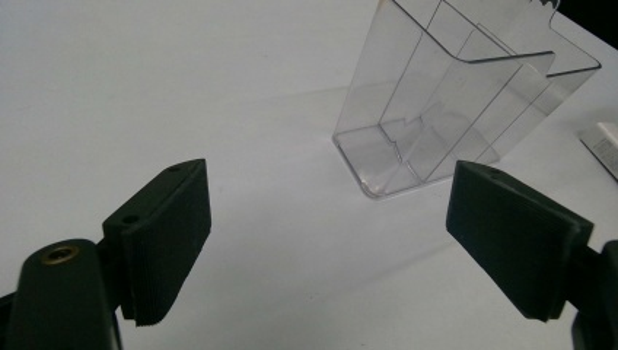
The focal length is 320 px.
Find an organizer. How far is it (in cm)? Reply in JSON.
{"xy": [464, 76], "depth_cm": 12.8}
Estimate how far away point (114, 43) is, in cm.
24.7
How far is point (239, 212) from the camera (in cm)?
18.1
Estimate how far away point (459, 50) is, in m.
0.209
